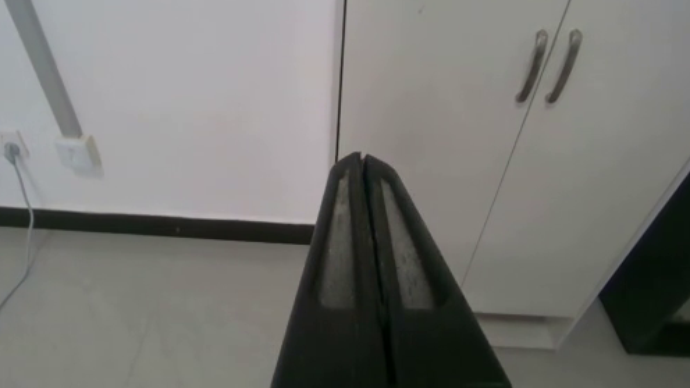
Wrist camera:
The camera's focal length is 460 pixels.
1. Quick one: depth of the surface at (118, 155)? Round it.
I'd say 90 cm.
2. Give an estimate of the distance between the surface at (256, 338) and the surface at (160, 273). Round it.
Around 27 cm.
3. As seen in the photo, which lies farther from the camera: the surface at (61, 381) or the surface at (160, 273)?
The surface at (160, 273), I'd say.
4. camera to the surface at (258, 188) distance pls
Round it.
Close to 96 cm.
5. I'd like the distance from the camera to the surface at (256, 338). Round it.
Looks like 89 cm.
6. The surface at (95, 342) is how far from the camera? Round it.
86 cm from the camera.
